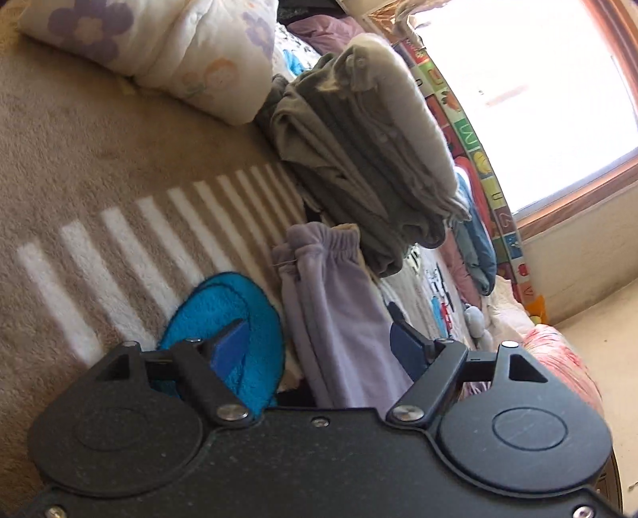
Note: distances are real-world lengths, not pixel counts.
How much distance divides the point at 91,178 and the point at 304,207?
0.654ft

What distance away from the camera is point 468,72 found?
4.002ft

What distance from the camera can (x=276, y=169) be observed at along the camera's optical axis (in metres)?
0.265

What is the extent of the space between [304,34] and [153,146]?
3.685ft

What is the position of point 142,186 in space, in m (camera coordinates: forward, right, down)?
(0.133, -0.093, -0.037)

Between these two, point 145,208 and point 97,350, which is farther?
point 145,208

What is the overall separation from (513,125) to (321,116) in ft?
5.336

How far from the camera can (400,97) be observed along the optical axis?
21.9 cm

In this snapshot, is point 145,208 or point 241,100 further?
point 241,100

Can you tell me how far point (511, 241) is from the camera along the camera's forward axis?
1.436m

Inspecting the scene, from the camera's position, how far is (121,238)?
113 millimetres

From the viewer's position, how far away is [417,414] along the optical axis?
0.059 m

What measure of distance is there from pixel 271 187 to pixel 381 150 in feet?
0.382

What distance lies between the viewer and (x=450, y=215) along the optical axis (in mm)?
318

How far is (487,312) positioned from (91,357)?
1.390m

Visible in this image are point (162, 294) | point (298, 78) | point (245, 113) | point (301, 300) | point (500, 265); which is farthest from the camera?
point (500, 265)

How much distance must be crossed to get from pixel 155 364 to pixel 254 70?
0.205 metres

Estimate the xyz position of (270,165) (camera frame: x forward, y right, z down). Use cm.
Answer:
(25.7, -4.5, -8.2)

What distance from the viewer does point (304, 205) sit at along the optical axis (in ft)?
0.930

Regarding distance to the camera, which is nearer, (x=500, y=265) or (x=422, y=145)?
(x=422, y=145)

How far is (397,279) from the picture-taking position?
1.401 feet

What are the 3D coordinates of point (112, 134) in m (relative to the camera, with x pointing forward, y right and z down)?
(0.123, -0.114, -0.067)

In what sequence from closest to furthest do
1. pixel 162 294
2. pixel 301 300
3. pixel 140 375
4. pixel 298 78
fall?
pixel 140 375
pixel 162 294
pixel 301 300
pixel 298 78
